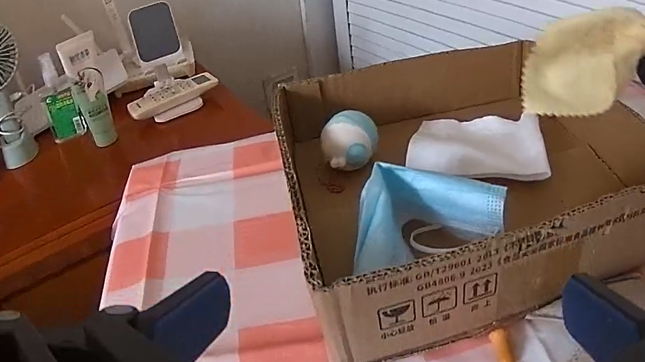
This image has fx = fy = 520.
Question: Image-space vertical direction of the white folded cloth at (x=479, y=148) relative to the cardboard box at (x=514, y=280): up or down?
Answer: up

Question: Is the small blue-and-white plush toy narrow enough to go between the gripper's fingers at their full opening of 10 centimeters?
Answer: yep

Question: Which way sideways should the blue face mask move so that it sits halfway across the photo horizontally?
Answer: left

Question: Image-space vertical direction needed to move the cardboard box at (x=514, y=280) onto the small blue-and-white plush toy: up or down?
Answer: up

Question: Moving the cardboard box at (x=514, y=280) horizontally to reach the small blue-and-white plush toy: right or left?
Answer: left

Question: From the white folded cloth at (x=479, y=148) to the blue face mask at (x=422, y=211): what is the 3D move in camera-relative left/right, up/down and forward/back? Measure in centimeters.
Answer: left 4.9 centimeters, down 4.2 centimeters, back 7.3 centimeters

